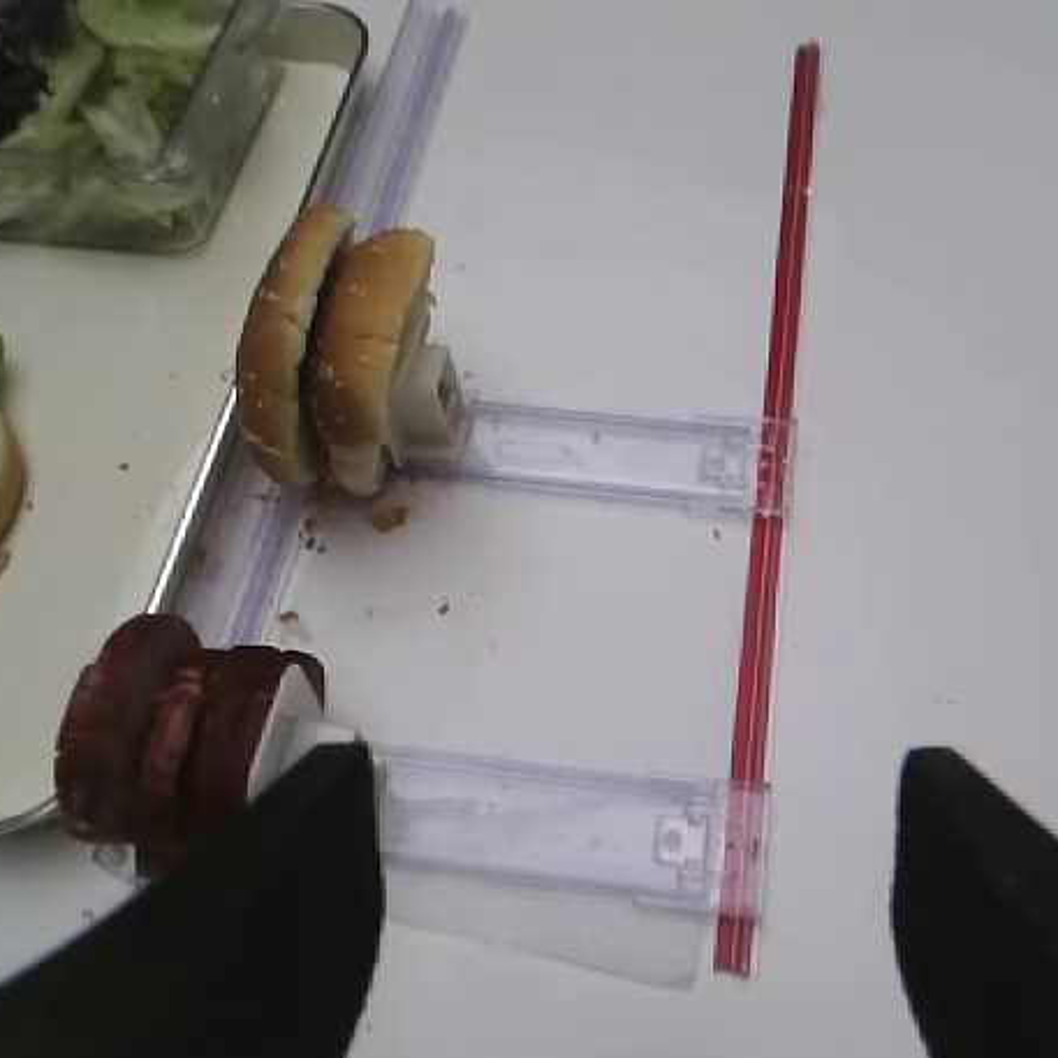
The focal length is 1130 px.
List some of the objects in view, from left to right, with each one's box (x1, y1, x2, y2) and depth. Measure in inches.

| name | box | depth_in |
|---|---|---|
| green lettuce leaf | [32, 178, 208, 234] | 16.9 |
| green lettuce leaf | [37, 30, 106, 118] | 18.3 |
| brown burger patty | [53, 616, 201, 840] | 10.9 |
| green lettuce leaf | [81, 83, 164, 164] | 17.7 |
| green lettuce leaf | [111, 49, 204, 95] | 18.4 |
| brown burger patty | [139, 657, 208, 843] | 11.4 |
| brown burger patty | [178, 646, 289, 838] | 11.3 |
| bread bun half | [236, 206, 354, 486] | 12.5 |
| bread bun half | [308, 229, 435, 495] | 12.6 |

